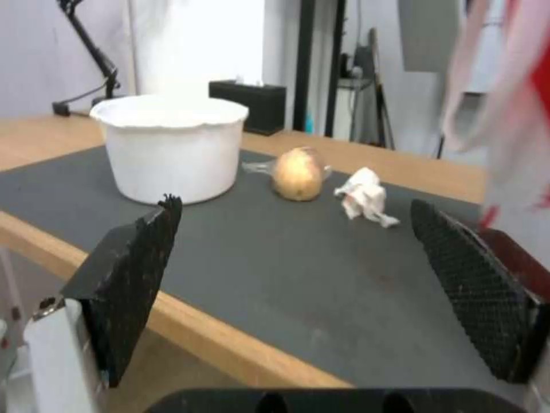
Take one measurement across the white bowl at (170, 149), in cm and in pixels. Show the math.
Physical size ~ 18.8 cm
Opposite edges: (106, 149), (239, 149)
Size in pixels = 239 - 106 = 133 px
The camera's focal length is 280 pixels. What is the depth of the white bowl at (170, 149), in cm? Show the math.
Depth = focal length * physical size / size in pixels = 280 * 18.8 / 133 = 39.6 cm
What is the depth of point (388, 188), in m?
0.52
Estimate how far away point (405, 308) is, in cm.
27.7
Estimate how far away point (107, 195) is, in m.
0.41
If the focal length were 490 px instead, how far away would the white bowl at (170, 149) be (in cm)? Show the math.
Depth = focal length * physical size / size in pixels = 490 * 18.8 / 133 = 69.3 cm
